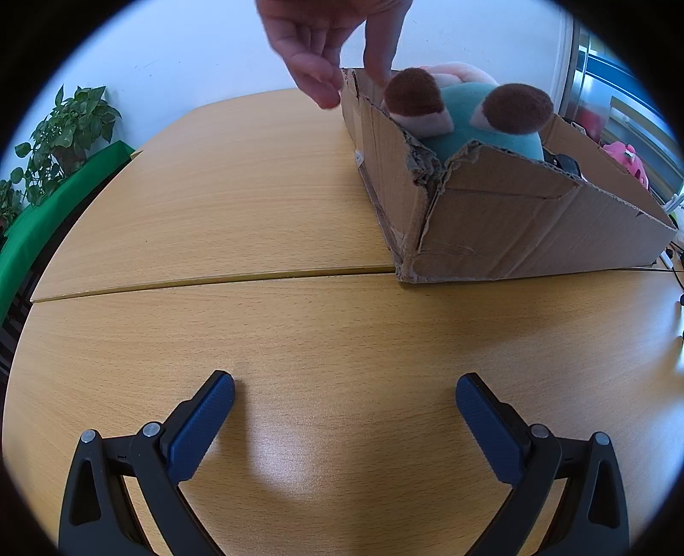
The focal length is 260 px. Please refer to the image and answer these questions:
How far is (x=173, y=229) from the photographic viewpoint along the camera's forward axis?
0.605 ft

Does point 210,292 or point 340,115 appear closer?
point 210,292

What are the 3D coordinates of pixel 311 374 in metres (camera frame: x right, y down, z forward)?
(-0.014, 0.036, 0.116)

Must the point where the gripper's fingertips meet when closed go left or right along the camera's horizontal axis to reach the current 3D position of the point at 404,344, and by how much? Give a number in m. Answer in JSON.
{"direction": "right", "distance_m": 0.030}

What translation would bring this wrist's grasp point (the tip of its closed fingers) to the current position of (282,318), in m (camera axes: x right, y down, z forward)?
(-0.031, -0.023, 0.003)

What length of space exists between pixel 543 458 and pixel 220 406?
0.113 metres

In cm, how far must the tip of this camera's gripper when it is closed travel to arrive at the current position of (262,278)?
7.0

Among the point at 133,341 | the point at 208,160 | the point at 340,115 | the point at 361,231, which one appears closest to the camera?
the point at 133,341

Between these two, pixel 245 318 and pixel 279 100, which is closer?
pixel 245 318

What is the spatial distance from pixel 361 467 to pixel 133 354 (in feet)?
0.453

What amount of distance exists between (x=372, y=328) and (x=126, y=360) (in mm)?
146

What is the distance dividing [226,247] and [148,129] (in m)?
0.936

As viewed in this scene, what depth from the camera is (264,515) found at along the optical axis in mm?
76

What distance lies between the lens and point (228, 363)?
0.388 ft

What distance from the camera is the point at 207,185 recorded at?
22.6cm

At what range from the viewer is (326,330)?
13.0 cm

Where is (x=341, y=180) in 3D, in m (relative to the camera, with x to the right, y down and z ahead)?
(-0.002, -0.102, 0.219)

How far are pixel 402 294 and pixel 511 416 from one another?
0.292 ft

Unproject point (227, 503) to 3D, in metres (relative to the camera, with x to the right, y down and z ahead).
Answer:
(-0.049, 0.087, 0.078)

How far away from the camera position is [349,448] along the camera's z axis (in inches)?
3.78

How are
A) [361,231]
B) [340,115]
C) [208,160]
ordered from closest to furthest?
[361,231] → [208,160] → [340,115]

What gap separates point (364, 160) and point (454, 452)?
0.226m

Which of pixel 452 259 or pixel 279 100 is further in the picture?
pixel 279 100

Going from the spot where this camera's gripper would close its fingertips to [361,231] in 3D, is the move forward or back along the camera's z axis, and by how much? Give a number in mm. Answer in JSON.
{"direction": "forward", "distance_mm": 45}

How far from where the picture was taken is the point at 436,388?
11.1 cm

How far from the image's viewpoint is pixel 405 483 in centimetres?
8.6
